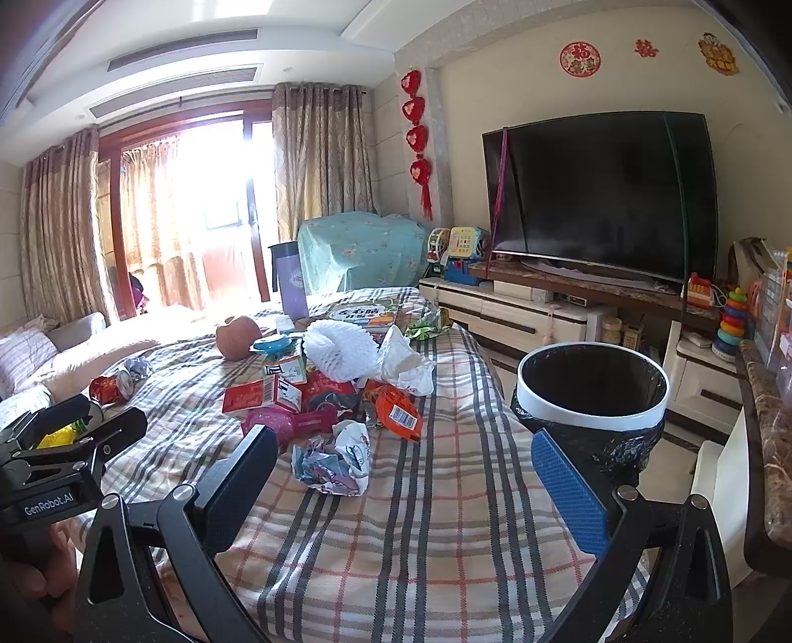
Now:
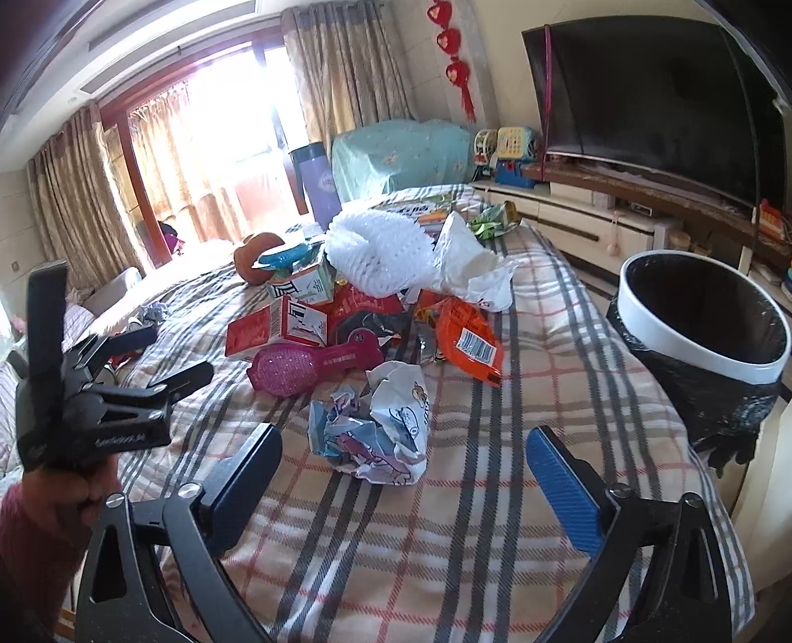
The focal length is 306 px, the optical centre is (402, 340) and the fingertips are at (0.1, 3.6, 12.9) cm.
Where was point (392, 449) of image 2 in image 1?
[347, 471]
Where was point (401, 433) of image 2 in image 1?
[353, 461]
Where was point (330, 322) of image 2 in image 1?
[304, 396]
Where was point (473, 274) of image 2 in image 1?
[403, 369]
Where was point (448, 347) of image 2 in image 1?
[384, 417]
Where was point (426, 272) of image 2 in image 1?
[372, 367]
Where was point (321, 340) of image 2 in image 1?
[297, 408]
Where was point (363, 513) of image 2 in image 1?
[327, 516]
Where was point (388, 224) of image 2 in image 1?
[349, 334]
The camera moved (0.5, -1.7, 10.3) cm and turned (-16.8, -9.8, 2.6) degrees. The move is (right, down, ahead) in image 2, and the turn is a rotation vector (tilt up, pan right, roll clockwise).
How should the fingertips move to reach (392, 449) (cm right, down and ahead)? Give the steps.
Same point in image 1: (347, 471)
Lens distortion: too large to triangulate
Estimated depth ≈ 13.9 cm
Right of the camera ≈ -0.5 cm
Down from the camera ≈ 5.2 cm
Offset = (right, down, depth) − fingertips = (-0.5, 5.2, 13.9) − (0.1, 3.6, 12.9) = (-0.6, 1.6, 1.0) cm
Would the fingertips close on that exact spot? maybe
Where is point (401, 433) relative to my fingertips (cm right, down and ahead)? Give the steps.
Same point in image 1: (353, 461)
Lens distortion: too large to triangulate
Estimated depth ≈ 13.5 cm
Right of the camera ≈ 0.0 cm
Down from the camera ≈ 4.3 cm
Offset = (right, down, depth) − fingertips = (0.0, 4.3, 13.5) − (0.1, 3.6, 12.9) = (-0.1, 0.7, 0.6) cm
Would the fingertips close on that exact spot? yes
